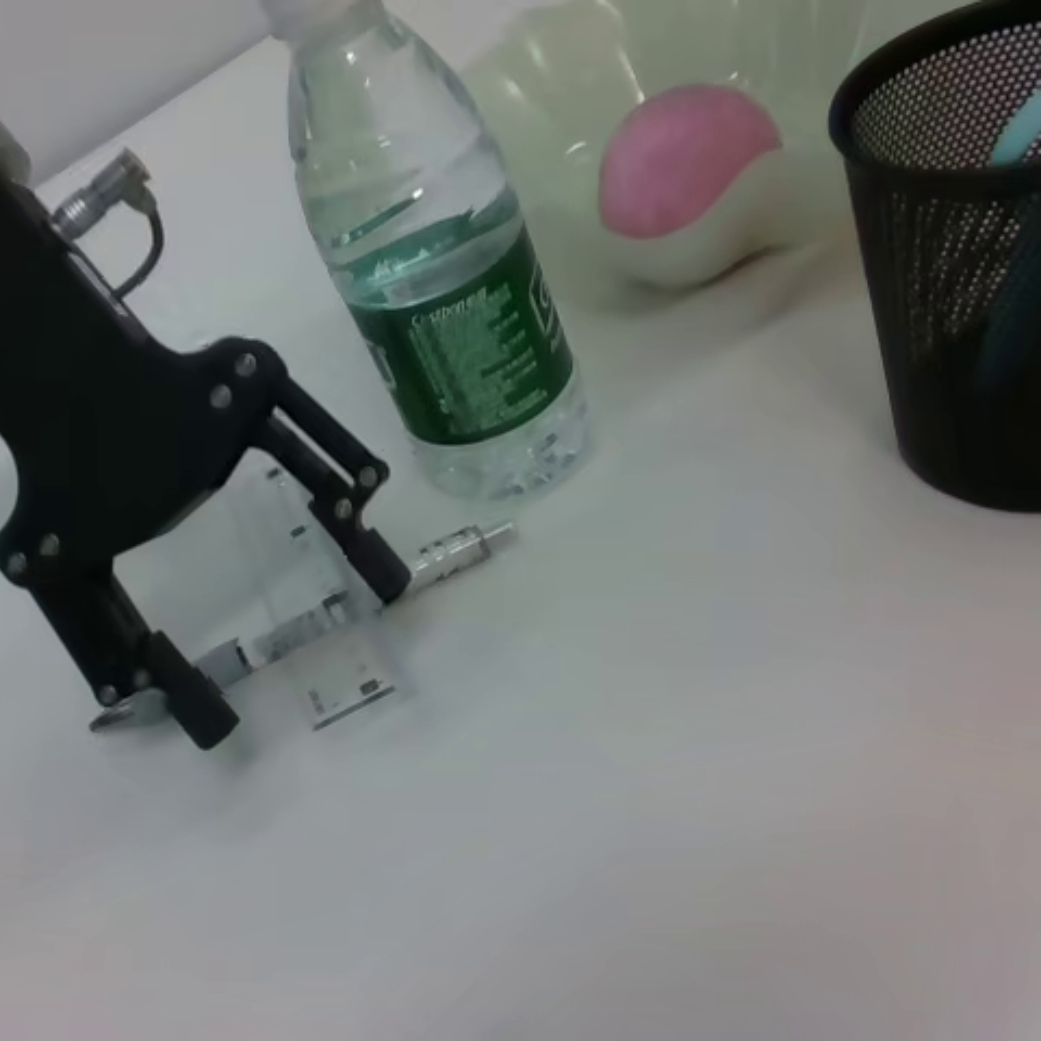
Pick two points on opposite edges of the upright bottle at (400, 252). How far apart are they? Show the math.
True span ≈ 5.7 cm
Opposite edges: (333, 278), (519, 207)
Span in the image = √((519 − 333)² + (278 − 207)²) = 199 px
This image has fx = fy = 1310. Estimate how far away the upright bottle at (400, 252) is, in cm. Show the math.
Depth = focal length × true span ÷ span in the image = 1310 × 5.7 ÷ 199 = 37.5 cm
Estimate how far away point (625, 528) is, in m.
0.398
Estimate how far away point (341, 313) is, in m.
0.569
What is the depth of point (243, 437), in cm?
32.5
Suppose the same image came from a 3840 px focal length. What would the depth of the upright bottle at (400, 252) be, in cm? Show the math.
Depth = focal length × true span ÷ span in the image = 3840 × 5.7 ÷ 199 = 110.0 cm
